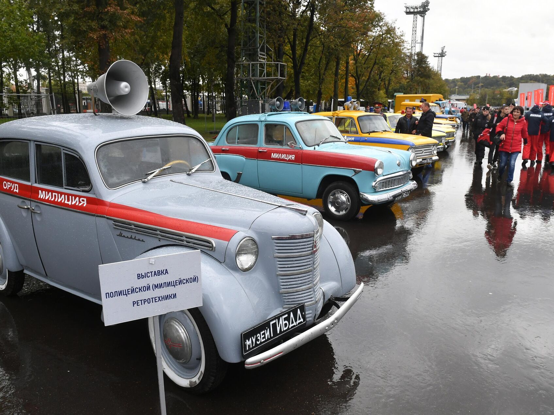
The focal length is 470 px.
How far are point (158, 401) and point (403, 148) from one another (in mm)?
10163

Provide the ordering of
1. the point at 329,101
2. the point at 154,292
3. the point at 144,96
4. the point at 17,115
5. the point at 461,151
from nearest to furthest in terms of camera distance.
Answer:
the point at 154,292
the point at 144,96
the point at 17,115
the point at 461,151
the point at 329,101

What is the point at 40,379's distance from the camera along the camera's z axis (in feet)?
12.2

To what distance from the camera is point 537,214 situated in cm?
949

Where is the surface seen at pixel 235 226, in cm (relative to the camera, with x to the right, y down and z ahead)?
(-32, 14, 354)

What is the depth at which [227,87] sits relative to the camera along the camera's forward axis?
2144 centimetres

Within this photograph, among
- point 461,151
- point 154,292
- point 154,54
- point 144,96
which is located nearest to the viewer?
point 154,292

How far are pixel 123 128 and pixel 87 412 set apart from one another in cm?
256

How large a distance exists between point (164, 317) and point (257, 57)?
66.6 feet

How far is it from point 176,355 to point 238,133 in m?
6.35

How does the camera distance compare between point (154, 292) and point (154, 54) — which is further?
point (154, 54)

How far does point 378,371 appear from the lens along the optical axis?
392 centimetres

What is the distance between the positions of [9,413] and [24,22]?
35.8 m

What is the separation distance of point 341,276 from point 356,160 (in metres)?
4.38

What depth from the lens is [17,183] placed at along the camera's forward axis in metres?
4.75

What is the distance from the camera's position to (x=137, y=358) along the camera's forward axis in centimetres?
405

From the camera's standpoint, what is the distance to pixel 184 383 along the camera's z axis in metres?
3.53

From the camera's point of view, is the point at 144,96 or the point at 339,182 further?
the point at 339,182

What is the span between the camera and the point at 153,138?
4.61 metres

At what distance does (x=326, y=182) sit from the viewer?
28.7 ft

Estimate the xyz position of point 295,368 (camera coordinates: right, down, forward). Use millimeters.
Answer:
(157, 1359, 3952)

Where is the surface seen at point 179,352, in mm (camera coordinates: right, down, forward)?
(-738, 1101, 3520)

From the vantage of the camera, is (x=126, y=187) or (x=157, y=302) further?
(x=126, y=187)
